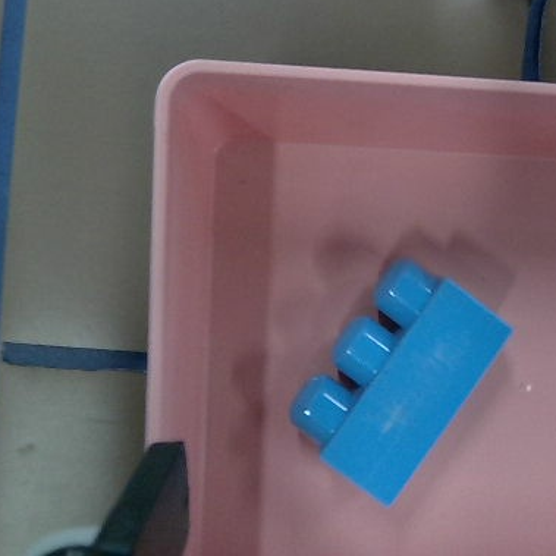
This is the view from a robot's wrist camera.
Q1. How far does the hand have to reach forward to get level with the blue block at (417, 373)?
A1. 13.0 centimetres.

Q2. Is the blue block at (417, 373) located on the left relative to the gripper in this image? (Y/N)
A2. N

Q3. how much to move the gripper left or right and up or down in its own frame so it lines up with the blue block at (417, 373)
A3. Right 1.7 centimetres; down 2.9 centimetres.

